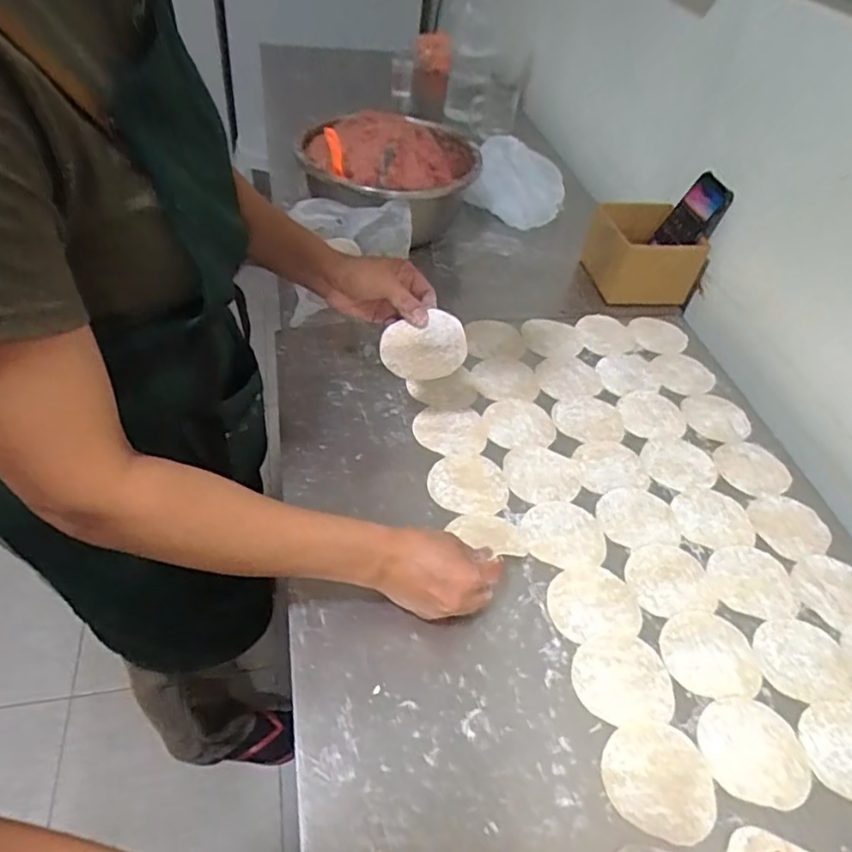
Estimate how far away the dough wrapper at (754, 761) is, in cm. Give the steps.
Opposite edges: (702, 754), (805, 755)
True size ≈ 8.5 cm
Apparent size = √((805 − 702)² + (755 − 754)²) = 103 px
Focal length ≈ 620 px
Depth = focal length × true size / apparent size = 620 × 8.5 / 103 = 51.2 cm
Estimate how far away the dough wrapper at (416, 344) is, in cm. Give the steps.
Opposite edges: (379, 345), (467, 345)
True size ≈ 9.1 cm
Apparent size = 467 − 379 = 88 px
Depth = focal length × true size / apparent size = 620 × 9.1 / 88 = 64.1 cm
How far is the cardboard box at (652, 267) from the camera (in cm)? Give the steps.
Opposite edges: (580, 252), (709, 252)
True size ≈ 19.8 cm
Apparent size = 709 − 580 = 129 px
Depth = focal length × true size / apparent size = 620 × 19.8 / 129 = 95.2 cm
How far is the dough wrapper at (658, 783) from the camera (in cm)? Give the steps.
Opposite edges: (660, 722), (661, 839)
True size ≈ 9.3 cm
Apparent size = √((661 − 660)² + (839 − 722)²) = 117 px
Depth = focal length × true size / apparent size = 620 × 9.3 / 117 = 49.3 cm
